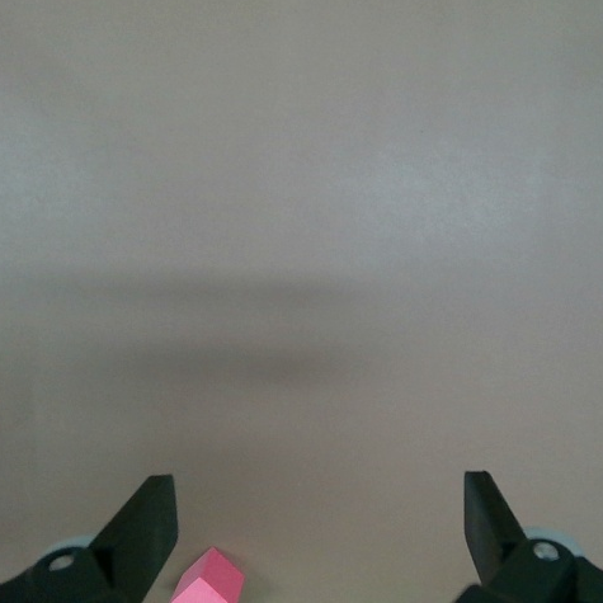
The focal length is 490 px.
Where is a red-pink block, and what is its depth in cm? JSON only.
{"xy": [213, 580], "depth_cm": 60.6}
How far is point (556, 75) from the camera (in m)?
0.562
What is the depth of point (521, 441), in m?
0.622
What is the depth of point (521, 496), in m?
0.633
